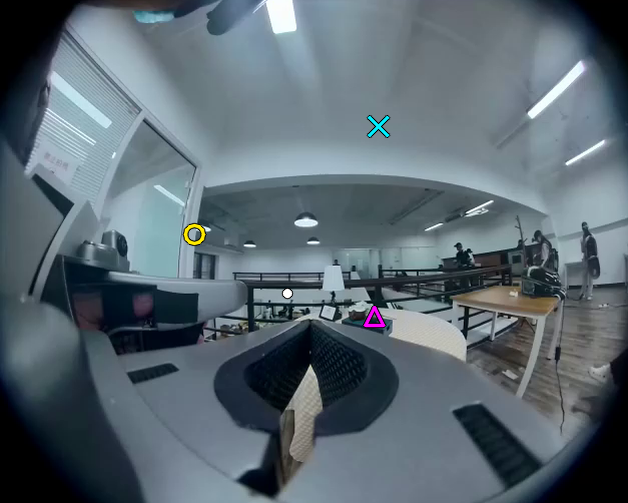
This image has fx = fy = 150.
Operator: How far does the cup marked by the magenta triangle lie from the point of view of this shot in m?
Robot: 0.72 m
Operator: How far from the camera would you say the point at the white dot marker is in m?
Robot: 5.77 m
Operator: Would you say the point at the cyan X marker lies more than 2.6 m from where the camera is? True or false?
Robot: False
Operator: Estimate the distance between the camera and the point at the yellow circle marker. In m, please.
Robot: 1.41 m
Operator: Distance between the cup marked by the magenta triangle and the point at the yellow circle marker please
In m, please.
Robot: 1.84 m
